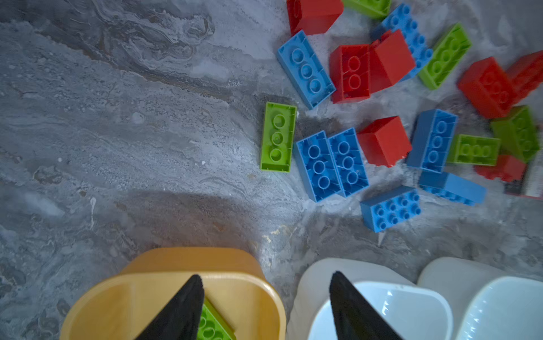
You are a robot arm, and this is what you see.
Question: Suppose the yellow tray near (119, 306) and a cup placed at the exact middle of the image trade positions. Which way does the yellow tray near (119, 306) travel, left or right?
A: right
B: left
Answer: A

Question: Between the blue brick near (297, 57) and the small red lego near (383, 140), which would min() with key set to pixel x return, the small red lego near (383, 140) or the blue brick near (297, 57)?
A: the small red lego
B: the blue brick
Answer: B

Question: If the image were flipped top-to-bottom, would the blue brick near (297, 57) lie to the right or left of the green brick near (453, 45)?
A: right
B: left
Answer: B

